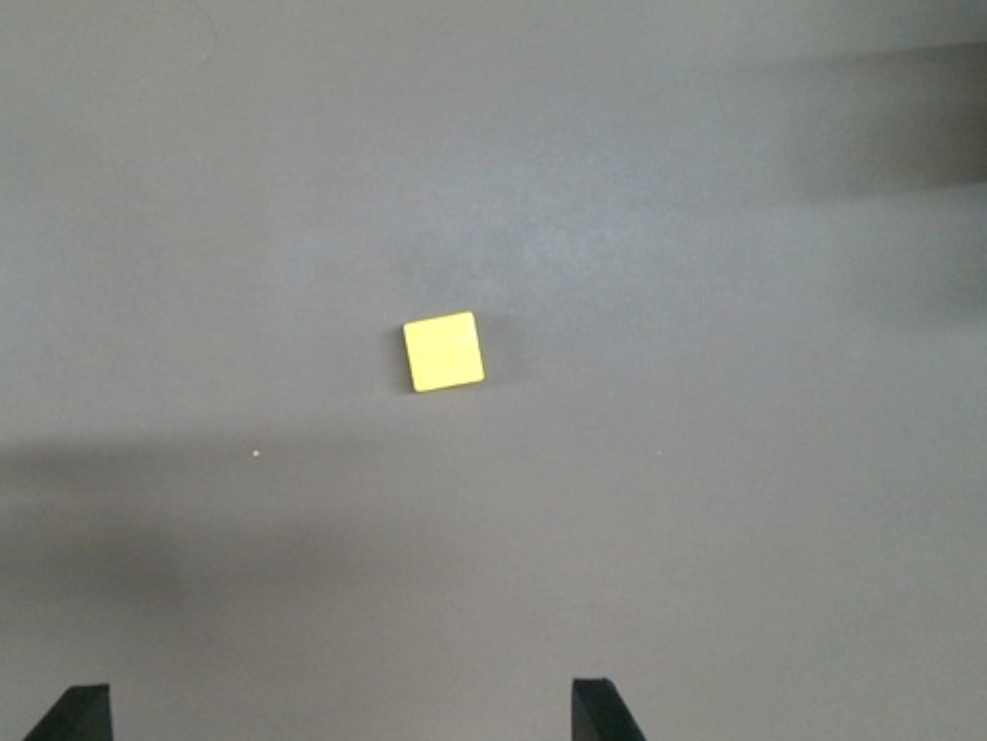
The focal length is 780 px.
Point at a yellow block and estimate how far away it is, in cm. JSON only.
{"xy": [445, 358], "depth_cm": 55.9}
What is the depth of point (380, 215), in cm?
58.3
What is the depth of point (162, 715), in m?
0.636
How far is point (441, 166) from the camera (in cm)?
57.7
